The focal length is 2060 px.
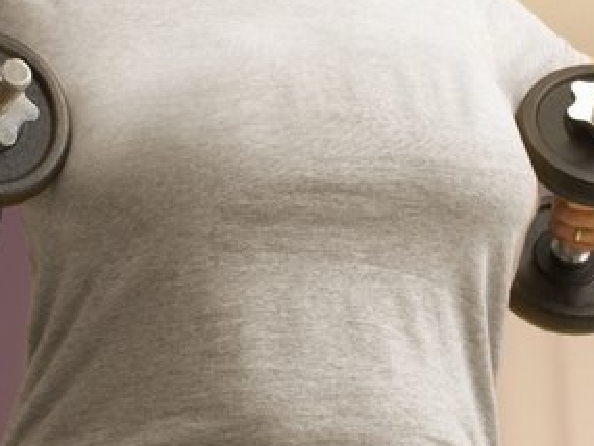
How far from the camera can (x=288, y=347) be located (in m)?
1.04

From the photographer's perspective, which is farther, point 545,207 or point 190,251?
point 545,207

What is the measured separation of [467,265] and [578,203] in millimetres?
149

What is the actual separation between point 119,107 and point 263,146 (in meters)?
0.08

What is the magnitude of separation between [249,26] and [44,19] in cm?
11

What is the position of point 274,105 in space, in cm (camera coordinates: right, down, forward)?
(-1, -6, 109)

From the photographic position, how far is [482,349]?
3.67ft

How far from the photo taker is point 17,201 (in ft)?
3.40

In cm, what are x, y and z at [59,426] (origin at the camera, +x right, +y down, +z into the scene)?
(-12, 11, 107)

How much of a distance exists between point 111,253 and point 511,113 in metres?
0.27

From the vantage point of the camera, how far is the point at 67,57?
1.11m

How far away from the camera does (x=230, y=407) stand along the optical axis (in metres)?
1.04

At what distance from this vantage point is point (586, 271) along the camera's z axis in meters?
1.35

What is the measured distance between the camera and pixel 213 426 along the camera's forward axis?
1.03m

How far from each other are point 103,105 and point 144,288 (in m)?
0.10

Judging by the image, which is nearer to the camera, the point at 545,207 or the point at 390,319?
the point at 390,319

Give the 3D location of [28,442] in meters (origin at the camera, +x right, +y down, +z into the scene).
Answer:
(-0.14, 0.12, 1.08)

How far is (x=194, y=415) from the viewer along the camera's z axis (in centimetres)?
104

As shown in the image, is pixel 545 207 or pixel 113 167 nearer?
pixel 113 167

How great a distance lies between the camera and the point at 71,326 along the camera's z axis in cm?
108

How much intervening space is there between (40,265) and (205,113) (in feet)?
0.42
